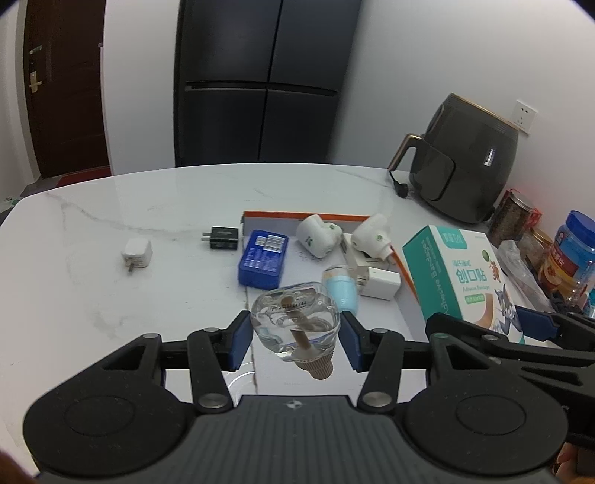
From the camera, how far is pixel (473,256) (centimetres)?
15.5
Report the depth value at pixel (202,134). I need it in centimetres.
123.8
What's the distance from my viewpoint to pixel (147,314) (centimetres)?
31.9
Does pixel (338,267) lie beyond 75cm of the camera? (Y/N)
N.
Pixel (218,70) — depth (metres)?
1.043
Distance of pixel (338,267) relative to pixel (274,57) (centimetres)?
121.0
